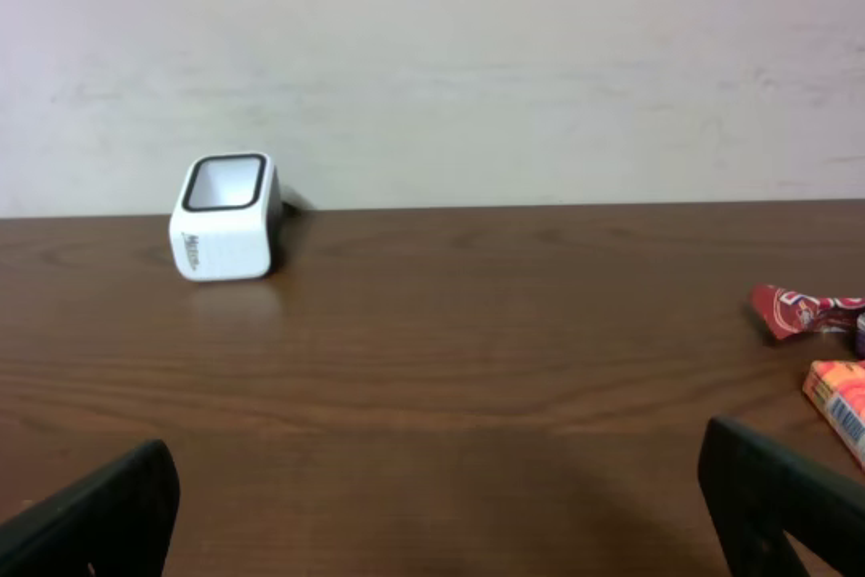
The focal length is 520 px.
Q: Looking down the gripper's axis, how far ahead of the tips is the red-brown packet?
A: 24.6 centimetres.
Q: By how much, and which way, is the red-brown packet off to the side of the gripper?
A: 25.7 centimetres right.
